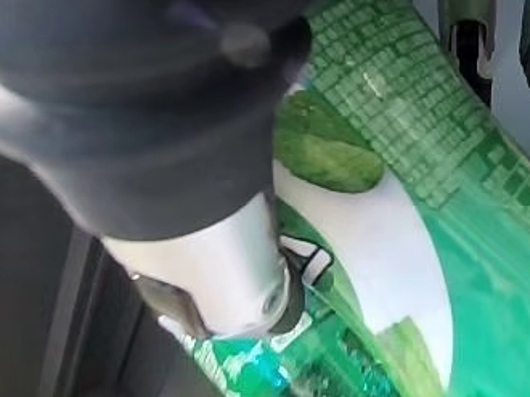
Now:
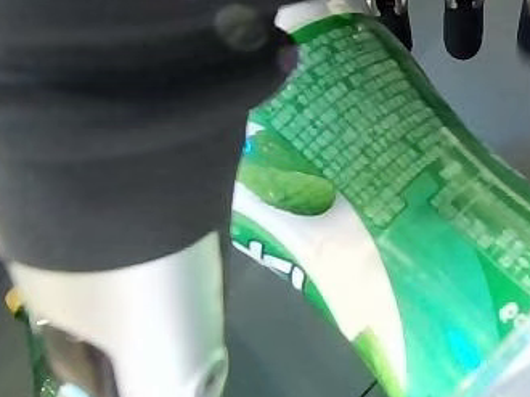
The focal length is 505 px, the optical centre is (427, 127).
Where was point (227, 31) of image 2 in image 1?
on the gripper
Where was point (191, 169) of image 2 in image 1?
on the gripper
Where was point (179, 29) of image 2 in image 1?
on the gripper
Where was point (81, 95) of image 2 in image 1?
on the gripper
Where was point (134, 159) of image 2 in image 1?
on the gripper
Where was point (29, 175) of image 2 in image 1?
on the gripper
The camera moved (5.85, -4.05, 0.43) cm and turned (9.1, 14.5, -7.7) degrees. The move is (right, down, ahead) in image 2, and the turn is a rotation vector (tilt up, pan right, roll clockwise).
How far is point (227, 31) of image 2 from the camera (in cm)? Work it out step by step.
Same point in image 1: it moves with the camera, so can't triangulate
Depth ≈ 5.3 cm
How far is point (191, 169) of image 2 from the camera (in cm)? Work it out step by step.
Same point in image 1: it moves with the camera, so can't triangulate
Depth ≈ 6.0 cm
